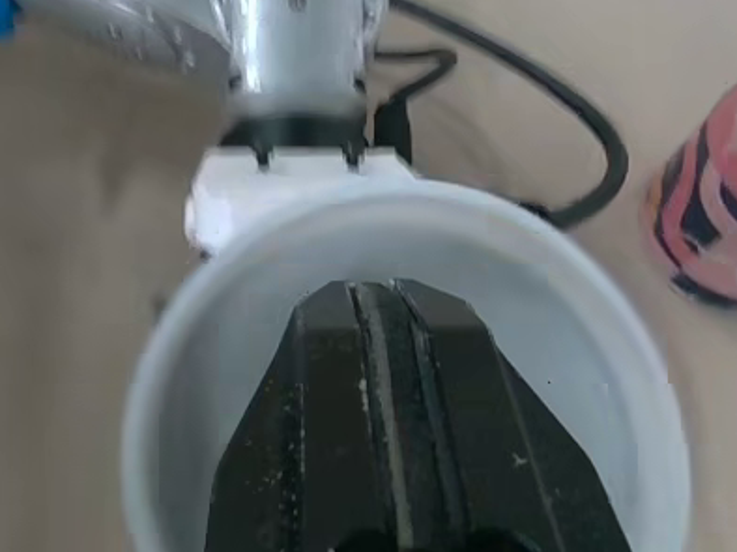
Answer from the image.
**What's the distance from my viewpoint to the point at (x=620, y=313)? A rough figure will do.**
I'd say 10 cm.

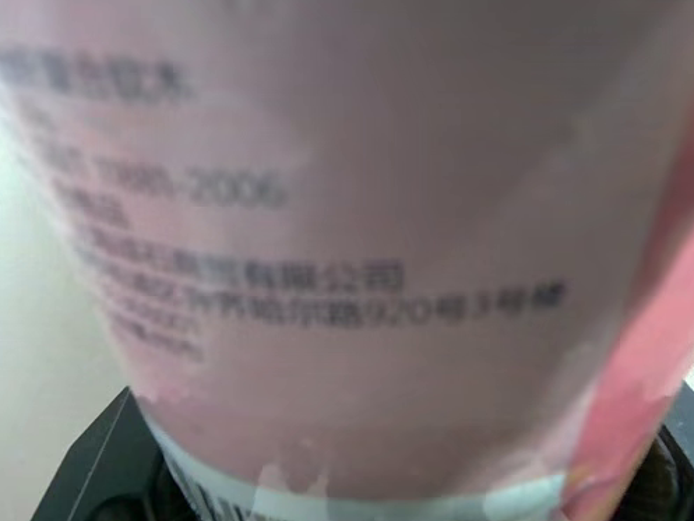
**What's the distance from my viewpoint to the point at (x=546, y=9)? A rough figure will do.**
I'd say 4 cm.

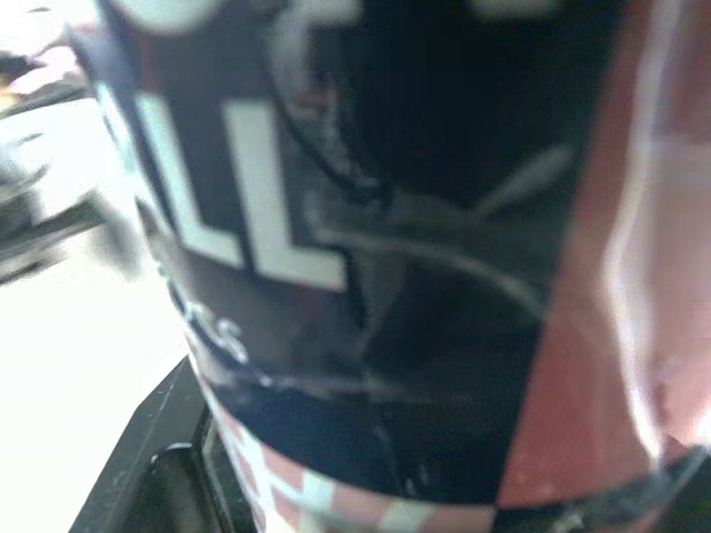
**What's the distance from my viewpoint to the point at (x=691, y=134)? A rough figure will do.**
I'd say 4 cm.

